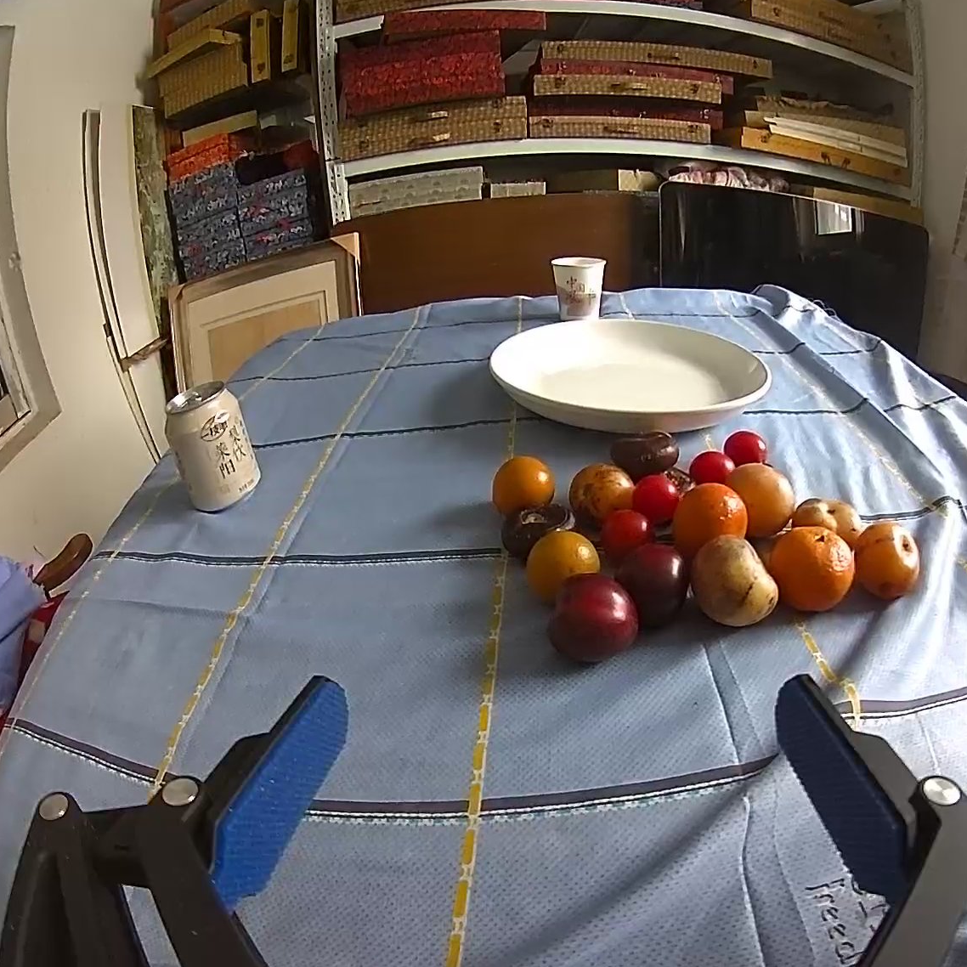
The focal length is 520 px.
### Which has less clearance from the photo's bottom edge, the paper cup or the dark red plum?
the dark red plum

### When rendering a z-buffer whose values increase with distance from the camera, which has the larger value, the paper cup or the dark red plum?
the paper cup

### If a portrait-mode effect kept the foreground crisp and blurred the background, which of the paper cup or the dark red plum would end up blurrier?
the paper cup

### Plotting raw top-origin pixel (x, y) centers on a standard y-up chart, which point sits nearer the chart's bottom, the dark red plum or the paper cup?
the paper cup

